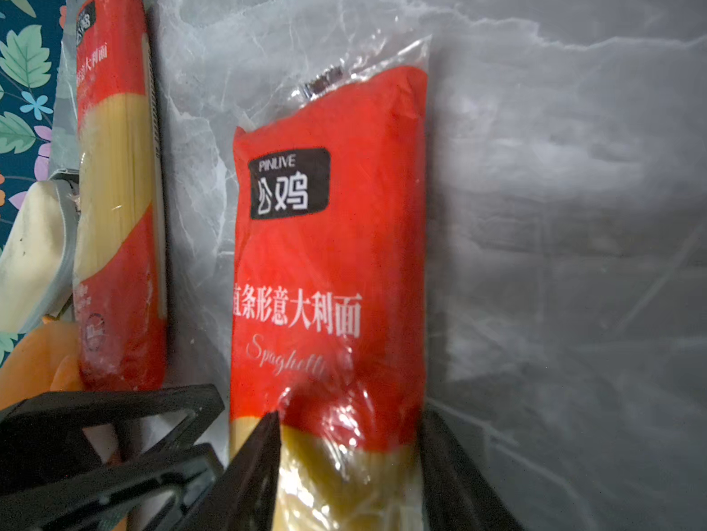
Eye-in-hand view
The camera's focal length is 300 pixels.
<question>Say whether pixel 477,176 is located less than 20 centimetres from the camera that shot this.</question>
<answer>Yep</answer>
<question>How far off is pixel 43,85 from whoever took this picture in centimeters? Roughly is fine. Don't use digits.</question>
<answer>Forty-one centimetres</answer>
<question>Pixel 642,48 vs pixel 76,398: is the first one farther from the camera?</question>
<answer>Nope</answer>
